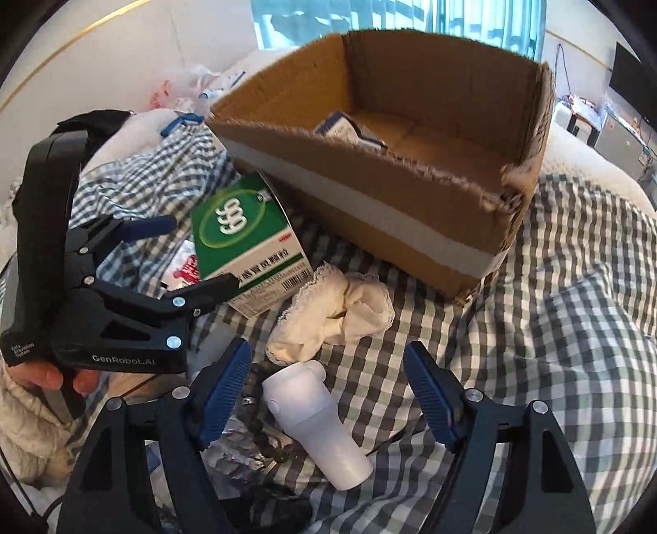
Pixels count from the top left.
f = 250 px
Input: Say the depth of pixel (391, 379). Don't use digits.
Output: seventeen centimetres
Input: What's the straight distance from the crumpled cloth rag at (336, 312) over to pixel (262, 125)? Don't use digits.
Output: thirteen centimetres
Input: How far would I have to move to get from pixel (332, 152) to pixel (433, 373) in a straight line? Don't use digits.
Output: eleven centimetres
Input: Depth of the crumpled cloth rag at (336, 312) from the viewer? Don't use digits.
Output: eighteen centimetres
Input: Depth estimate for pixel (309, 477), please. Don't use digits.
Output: fourteen centimetres
